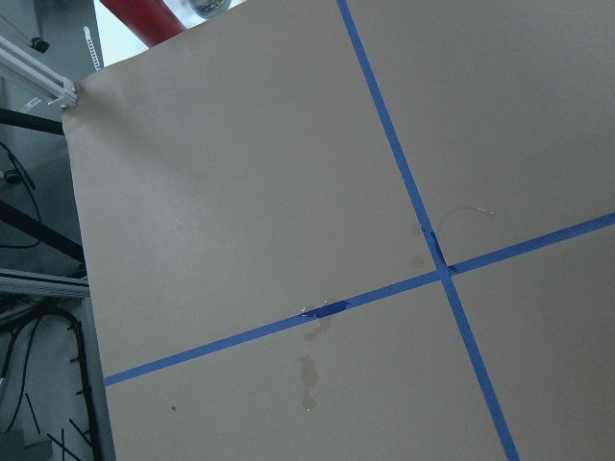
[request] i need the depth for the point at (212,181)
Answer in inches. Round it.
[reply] Approximately 21 in.
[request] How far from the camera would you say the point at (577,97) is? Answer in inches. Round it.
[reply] Approximately 17 in.
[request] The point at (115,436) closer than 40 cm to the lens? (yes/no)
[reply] No.
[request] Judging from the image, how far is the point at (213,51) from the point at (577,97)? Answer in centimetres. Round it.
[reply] Approximately 41 cm.
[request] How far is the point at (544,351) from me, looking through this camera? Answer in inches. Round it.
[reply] Approximately 16 in.
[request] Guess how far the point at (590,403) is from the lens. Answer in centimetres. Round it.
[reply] Approximately 38 cm.
